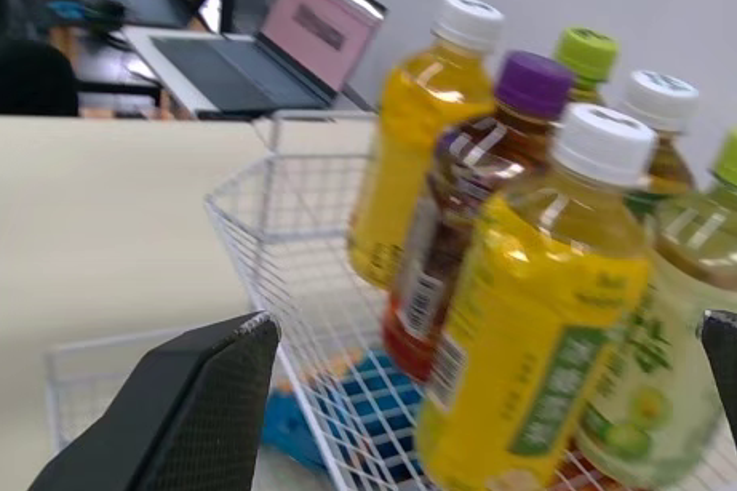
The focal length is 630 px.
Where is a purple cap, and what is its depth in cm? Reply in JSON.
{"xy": [533, 85], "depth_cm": 24.7}
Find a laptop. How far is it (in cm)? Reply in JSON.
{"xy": [302, 55], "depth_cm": 121.2}
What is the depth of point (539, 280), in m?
0.206
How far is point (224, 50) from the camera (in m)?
1.233
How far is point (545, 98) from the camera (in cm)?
24.9
